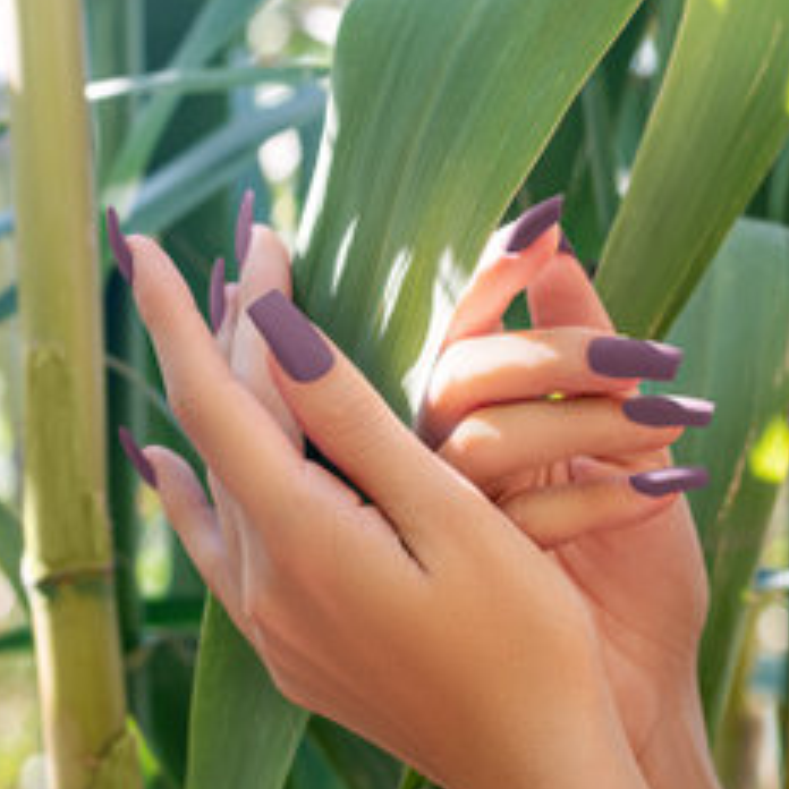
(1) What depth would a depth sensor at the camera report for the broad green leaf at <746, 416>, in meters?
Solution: 0.771 m
